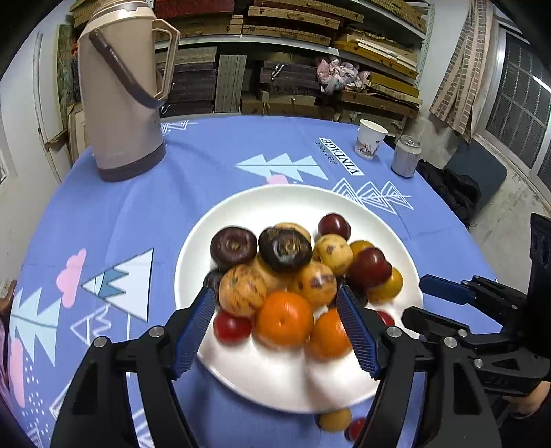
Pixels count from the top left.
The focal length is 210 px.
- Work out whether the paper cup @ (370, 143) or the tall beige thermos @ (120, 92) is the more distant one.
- the paper cup
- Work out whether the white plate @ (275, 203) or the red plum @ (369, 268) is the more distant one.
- the white plate
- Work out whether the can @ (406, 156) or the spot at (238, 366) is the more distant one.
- the can @ (406, 156)
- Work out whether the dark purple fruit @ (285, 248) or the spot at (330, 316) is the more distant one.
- the dark purple fruit @ (285, 248)
